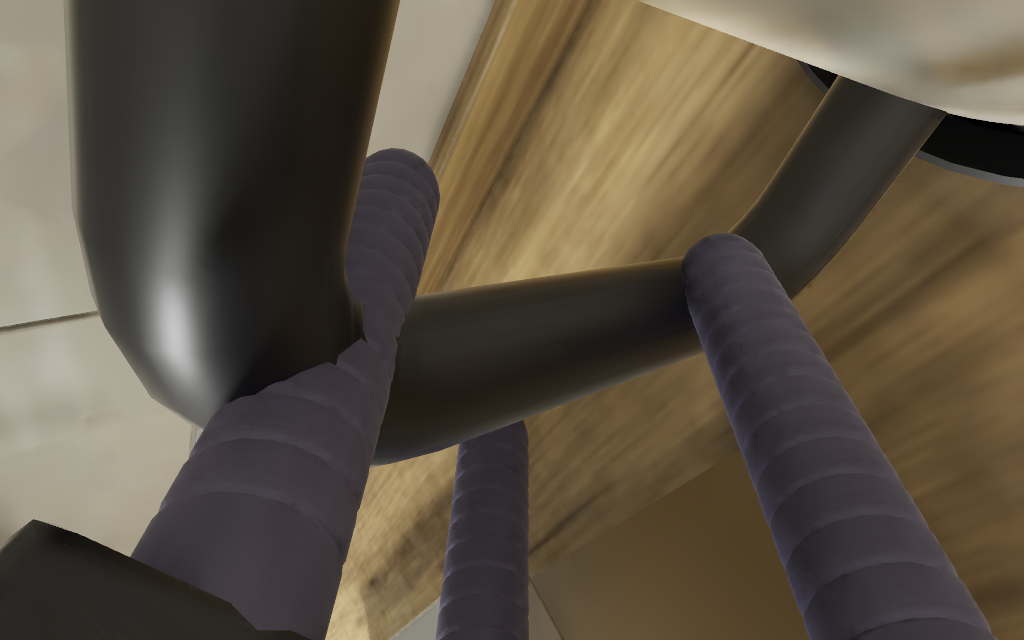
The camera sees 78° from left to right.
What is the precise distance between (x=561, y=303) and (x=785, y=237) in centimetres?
7.0

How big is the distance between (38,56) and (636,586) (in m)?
0.23

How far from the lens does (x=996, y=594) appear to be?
0.19 m

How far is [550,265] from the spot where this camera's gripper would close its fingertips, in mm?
178

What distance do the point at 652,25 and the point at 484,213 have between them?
13.8 centimetres

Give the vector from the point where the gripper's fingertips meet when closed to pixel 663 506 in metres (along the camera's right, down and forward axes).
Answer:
(0.045, 0.068, 0.068)

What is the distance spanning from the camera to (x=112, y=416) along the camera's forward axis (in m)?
0.35

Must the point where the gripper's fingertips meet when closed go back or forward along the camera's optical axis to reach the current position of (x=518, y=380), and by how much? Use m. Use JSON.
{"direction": "back", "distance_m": 0.047}

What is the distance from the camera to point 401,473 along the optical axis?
50.1 cm

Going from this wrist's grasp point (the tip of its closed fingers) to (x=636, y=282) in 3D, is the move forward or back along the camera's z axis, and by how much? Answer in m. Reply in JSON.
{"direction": "back", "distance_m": 0.022}

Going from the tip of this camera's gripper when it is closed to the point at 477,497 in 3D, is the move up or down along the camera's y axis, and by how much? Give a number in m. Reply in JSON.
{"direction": "down", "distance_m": 0.043}

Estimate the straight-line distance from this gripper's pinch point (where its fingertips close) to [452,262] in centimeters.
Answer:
24.5

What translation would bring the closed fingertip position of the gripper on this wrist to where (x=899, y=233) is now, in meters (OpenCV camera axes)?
(0.113, -0.020, 0.052)

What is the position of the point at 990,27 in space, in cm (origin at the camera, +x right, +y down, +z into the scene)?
(4.5, -2.8, 6.0)

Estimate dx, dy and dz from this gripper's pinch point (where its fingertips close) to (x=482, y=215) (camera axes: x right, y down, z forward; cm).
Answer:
(-2.2, -5.2, 21.0)

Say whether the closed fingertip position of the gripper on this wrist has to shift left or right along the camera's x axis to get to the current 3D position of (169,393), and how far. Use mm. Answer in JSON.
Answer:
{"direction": "left", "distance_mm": 39}

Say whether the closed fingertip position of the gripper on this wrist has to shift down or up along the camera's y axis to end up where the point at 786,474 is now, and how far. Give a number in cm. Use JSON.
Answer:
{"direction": "down", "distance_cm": 2.6}

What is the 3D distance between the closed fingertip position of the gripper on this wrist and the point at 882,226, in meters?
0.12

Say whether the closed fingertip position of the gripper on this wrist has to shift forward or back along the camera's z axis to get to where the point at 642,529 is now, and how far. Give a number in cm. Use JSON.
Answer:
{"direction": "forward", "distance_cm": 6.0}

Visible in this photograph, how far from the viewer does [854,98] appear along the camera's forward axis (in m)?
0.14
